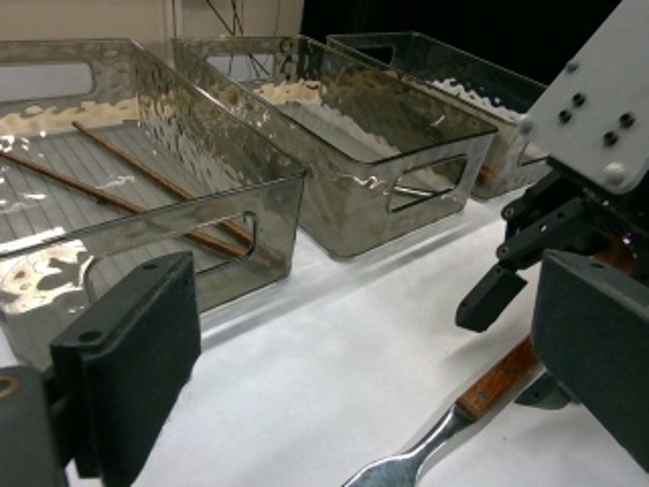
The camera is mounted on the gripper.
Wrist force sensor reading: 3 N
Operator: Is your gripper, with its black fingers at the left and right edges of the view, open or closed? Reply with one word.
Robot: Open
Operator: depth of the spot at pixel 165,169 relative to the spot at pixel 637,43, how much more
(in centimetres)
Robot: 20.9 centimeters.
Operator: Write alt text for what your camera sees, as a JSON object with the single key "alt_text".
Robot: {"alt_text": "Smoky see-through bins on a white table, with a wooden-handled metal utensil and black robot parts in the foreground"}
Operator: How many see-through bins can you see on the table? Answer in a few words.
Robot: Three bins
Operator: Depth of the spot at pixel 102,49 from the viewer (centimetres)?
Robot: 37.3 centimeters.
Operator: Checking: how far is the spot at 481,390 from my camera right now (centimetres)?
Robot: 21.8 centimeters.
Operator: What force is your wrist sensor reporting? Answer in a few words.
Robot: 3 N
